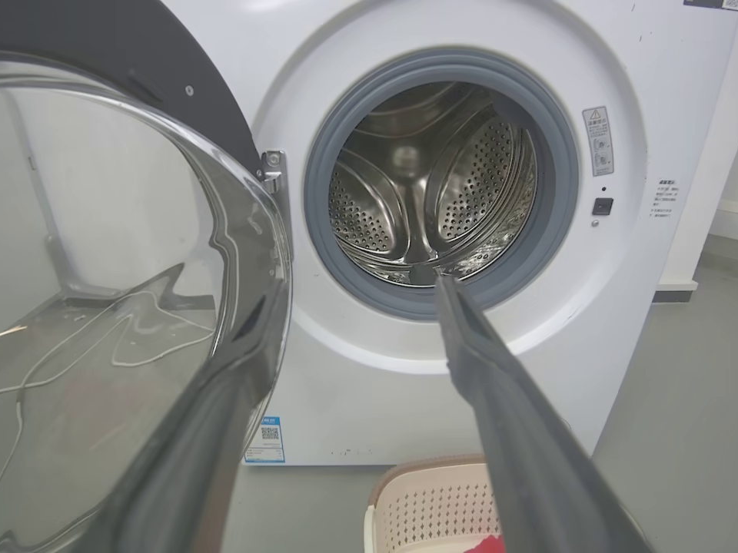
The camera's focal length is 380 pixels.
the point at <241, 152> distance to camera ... 362 mm
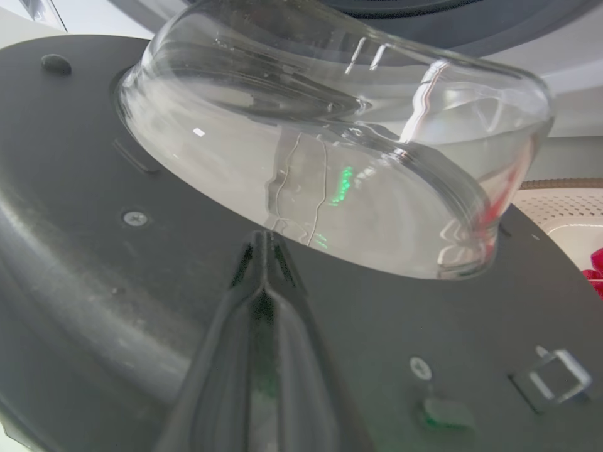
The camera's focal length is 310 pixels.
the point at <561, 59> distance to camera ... 312 mm
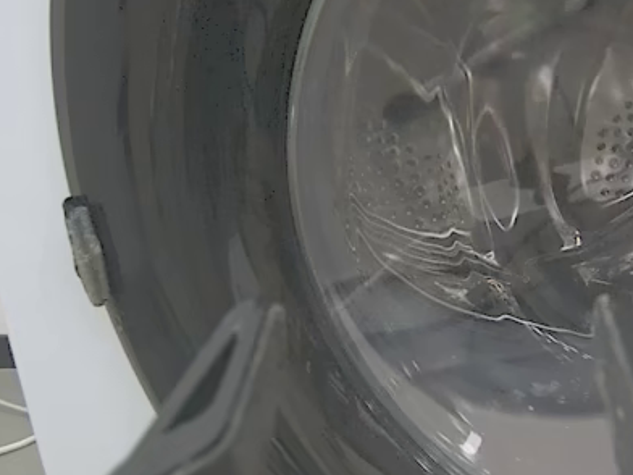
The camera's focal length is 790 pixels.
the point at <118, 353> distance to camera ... 428 mm
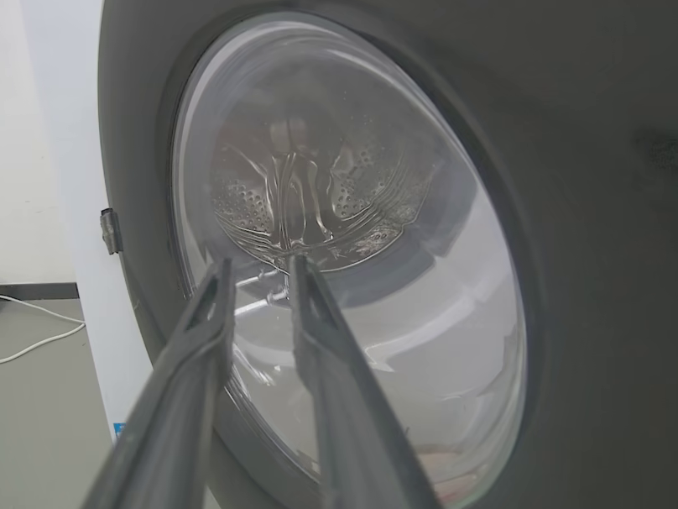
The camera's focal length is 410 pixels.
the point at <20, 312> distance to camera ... 1005 mm
